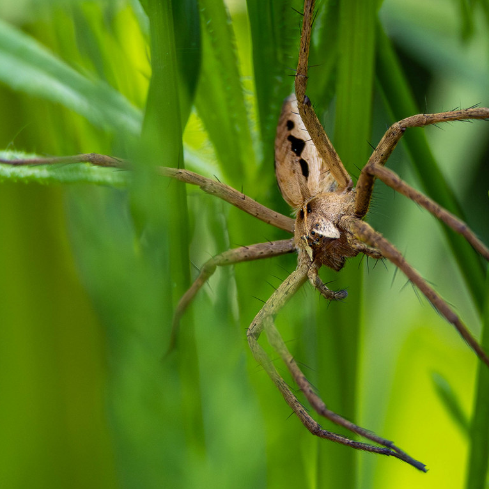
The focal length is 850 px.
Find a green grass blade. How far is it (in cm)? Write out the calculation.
Location: (426, 163)
Edges: (379, 31), (481, 312)
Apparent span = √((481 - 379)² + (312 - 31)²) = 299 px
Real span ≈ 2.0 cm
Depth = focal length × real span / apparent span = 850 × 2.0 / 299 = 5.7 cm
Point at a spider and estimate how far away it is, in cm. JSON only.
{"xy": [324, 222], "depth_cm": 6.7}
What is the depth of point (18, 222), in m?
0.07
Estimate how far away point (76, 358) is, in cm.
6.9
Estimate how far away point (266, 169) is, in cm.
6.1
